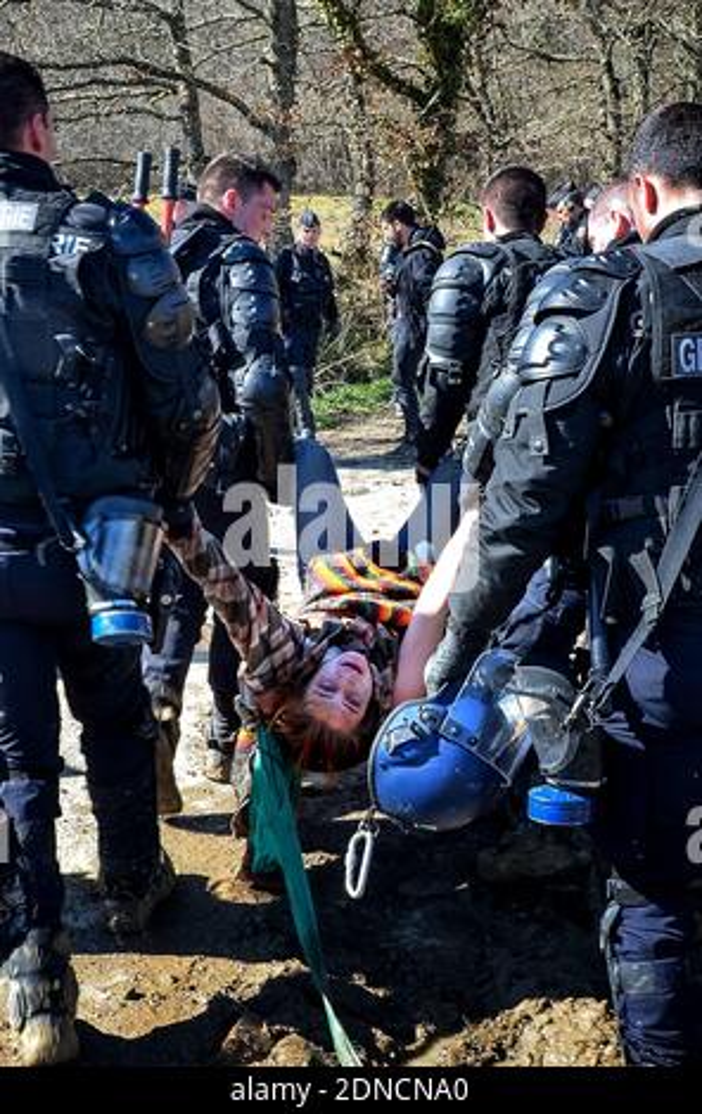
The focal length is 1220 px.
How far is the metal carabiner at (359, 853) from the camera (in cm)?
301.3
